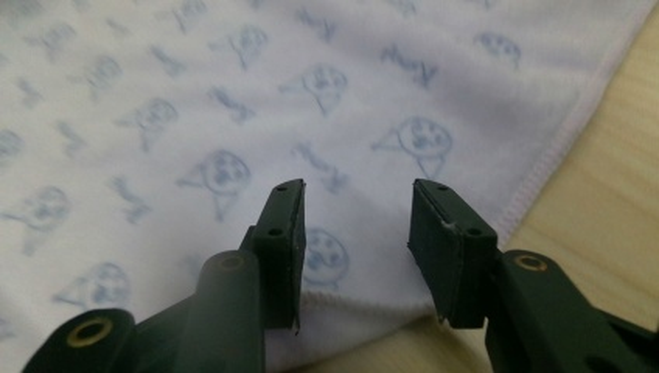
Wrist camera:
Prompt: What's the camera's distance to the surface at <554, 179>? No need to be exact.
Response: Approximately 5 inches

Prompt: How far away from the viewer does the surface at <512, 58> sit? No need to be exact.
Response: Approximately 6 inches

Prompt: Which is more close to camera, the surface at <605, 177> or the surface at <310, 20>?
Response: The surface at <605, 177>

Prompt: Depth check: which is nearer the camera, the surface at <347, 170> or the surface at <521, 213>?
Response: The surface at <521, 213>

